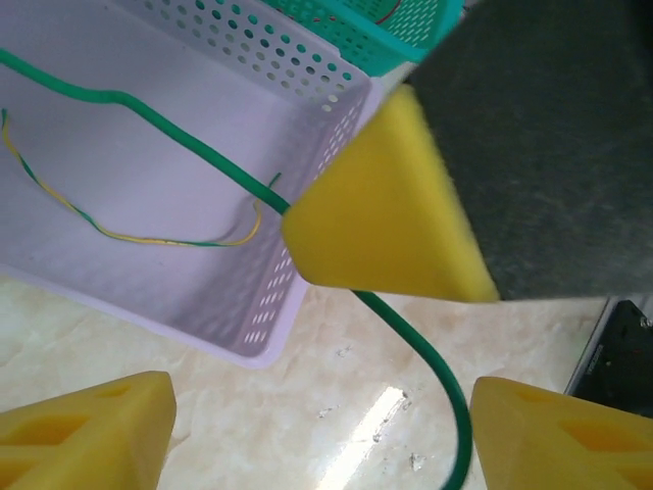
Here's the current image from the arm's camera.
How far is point (442,439) from me, looking through this camera?
[A] 360 millimeters [B] 631 millimeters
[A] 360 millimeters

How far is point (114,408) from me, looking through this camera?
[A] 38 millimeters [B] 139 millimeters [C] 73 millimeters [D] 20 millimeters
[C] 73 millimeters

How far is point (33,155) from me, looking through this camera?
[A] 550 millimeters [B] 300 millimeters
[B] 300 millimeters

How far is point (178,349) from me, looking through this camera?
[A] 497 millimeters [B] 304 millimeters [C] 186 millimeters
[B] 304 millimeters

How far is point (265,393) from me, looking through this camera?
[A] 318 millimeters [B] 170 millimeters
[A] 318 millimeters

